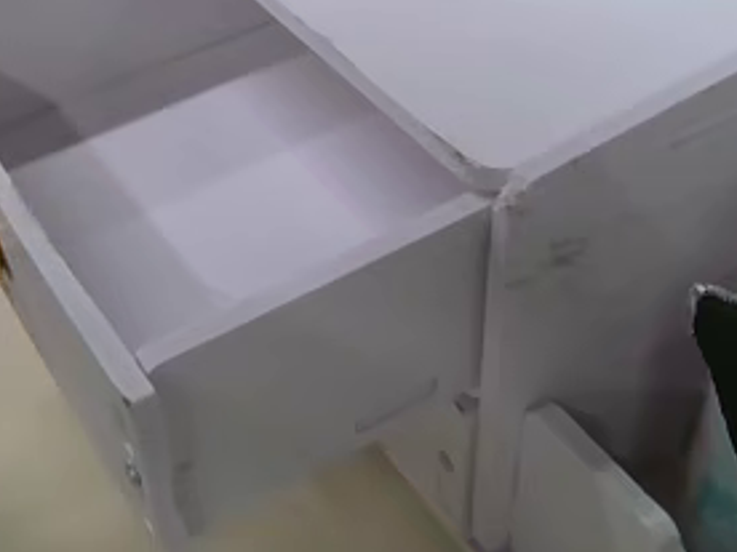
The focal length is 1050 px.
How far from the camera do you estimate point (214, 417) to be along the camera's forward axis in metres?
0.170

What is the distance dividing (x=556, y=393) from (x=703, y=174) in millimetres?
51

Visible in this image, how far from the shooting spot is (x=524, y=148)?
0.597 ft

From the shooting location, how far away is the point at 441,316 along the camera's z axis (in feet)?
0.625

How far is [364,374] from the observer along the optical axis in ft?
0.613

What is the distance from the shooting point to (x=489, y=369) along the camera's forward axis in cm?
20.5

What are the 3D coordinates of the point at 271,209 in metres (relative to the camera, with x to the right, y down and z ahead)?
(-0.023, -0.015, 0.240)

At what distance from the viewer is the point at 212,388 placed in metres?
0.166

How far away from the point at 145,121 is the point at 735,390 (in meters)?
0.195

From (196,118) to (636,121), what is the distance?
124 millimetres

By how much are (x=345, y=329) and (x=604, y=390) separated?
73 millimetres

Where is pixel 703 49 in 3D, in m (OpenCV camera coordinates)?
(0.062, -0.043, 0.203)

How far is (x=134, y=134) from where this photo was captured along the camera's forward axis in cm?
26.2

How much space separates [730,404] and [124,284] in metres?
0.150

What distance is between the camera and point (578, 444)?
0.209 meters

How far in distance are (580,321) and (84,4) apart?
0.480ft

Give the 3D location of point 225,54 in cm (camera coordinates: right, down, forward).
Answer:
(-3.9, -6.1, 28.6)

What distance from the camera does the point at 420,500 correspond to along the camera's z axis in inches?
10.83
